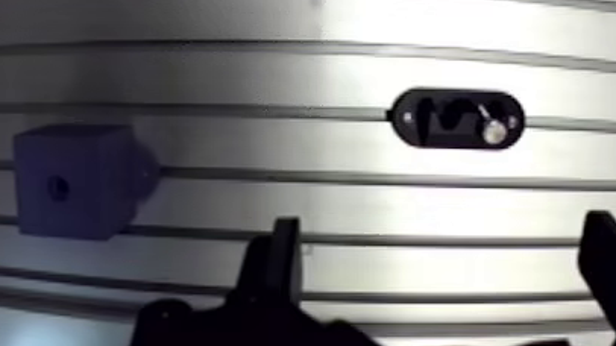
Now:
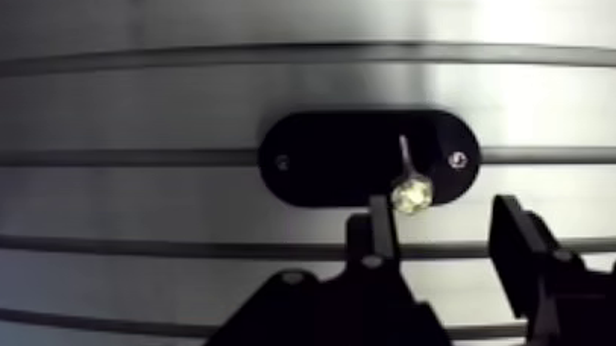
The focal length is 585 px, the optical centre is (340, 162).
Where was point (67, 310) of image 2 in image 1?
[230, 226]
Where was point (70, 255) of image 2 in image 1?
[241, 183]
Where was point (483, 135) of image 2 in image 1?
[527, 109]
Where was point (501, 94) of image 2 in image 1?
[537, 85]
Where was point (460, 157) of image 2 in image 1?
[514, 120]
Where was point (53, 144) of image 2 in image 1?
[242, 101]
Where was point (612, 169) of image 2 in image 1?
[603, 135]
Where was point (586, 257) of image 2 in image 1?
[588, 193]
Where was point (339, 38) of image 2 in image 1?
[444, 44]
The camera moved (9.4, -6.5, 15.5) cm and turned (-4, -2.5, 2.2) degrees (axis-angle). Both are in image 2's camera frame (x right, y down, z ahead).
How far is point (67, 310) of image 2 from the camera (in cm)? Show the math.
Same point in image 1: (230, 226)
Lens distortion: too large to triangulate
Estimated depth ≈ 30.7 cm
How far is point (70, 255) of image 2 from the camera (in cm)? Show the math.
Same point in image 1: (241, 183)
Lens distortion: too large to triangulate
Estimated depth ≈ 29.9 cm
